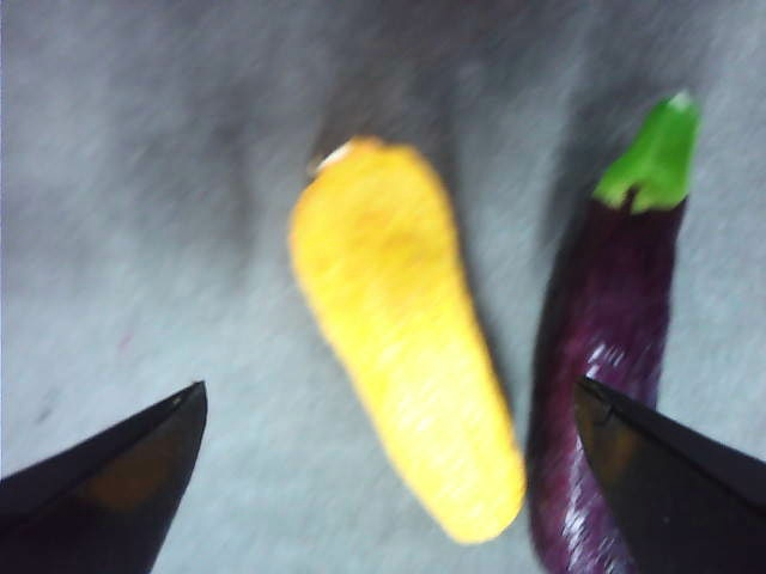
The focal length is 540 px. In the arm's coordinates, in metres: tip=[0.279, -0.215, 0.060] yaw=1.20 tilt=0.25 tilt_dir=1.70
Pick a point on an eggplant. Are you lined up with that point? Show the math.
Eggplant: pixel (607, 304)
Going straight down, the gripper lands at: (379, 373)
Error right in the image ≈ 0.074 m
Error up in the image ≈ 0.013 m
Image right, in the arm's axes = (cos(yaw), sin(yaw)) = (cos(1.20), sin(1.20)) = (0.362, 0.932)
Image up, in the arm's axes = (-sin(yaw), cos(yaw)) = (-0.932, 0.362)
Move = error right × image right + error up × image up = 0.074 × (0.362, 0.932) + 0.013 × (-0.932, 0.362) = (0.015, 0.074) m
New position = tip + move = (0.279, -0.215) + (0.015, 0.074) = (0.294, -0.141) m
Length of the move = √(0.015² + 0.074²) = 0.076 m
Lined up (within 0.02 m)? 0.076 ≥ 0.02, so no
